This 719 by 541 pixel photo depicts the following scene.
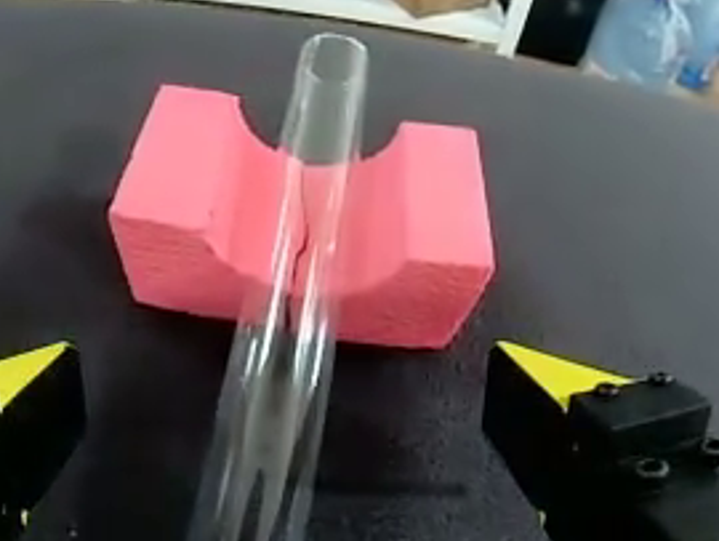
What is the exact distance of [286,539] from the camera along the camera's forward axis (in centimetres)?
10.3

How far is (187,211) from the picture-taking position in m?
0.111

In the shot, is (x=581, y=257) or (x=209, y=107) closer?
(x=209, y=107)

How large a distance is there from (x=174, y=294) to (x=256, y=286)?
2.3 centimetres

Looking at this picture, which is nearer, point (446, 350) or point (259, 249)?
point (259, 249)

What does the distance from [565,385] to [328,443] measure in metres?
0.059

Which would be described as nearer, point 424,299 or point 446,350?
point 424,299

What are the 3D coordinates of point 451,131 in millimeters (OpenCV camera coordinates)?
(23, -33, 132)

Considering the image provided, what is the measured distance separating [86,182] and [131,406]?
2.88 inches

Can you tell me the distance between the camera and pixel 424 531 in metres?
0.118

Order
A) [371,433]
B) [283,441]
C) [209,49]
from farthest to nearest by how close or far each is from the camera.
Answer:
1. [209,49]
2. [371,433]
3. [283,441]

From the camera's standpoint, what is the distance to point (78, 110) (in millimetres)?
170

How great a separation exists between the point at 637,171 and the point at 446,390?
12.7 centimetres

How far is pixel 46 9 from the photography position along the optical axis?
0.201 m

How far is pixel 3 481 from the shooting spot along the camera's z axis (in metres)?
0.074

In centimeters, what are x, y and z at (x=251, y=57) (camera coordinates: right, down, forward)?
(-4.1, -8.1, 20.1)

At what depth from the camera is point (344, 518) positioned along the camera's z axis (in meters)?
0.116

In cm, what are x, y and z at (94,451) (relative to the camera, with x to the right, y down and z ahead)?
(-5.7, 4.4, 11.3)

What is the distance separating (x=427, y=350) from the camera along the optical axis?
0.144 meters

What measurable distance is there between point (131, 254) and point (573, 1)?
1.676 m

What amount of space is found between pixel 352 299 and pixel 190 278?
37mm

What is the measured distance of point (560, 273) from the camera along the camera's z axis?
166 millimetres

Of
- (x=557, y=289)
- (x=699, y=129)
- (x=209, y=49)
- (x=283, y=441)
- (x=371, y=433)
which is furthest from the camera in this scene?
(x=699, y=129)
